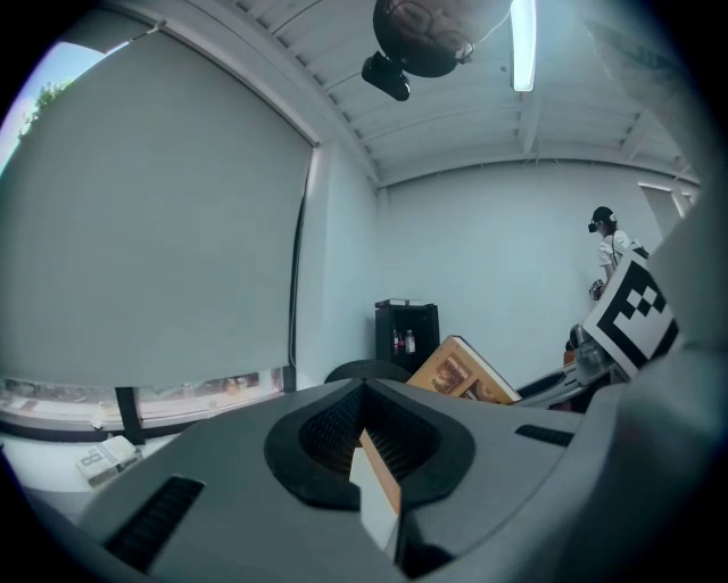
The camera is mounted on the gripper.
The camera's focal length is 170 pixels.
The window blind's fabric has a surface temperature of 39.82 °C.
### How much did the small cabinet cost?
Can't tell from the photo.

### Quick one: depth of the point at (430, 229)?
1.8 meters

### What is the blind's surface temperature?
The blind's surface temperature is 39.82 °C.

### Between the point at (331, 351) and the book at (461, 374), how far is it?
1.0 meters

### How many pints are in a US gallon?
8 pints

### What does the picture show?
A fisheye view from a gripper in a white-walled room, with a large window blind, a small dark cabinet and someone in the background.

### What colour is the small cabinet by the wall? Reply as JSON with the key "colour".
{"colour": "black"}

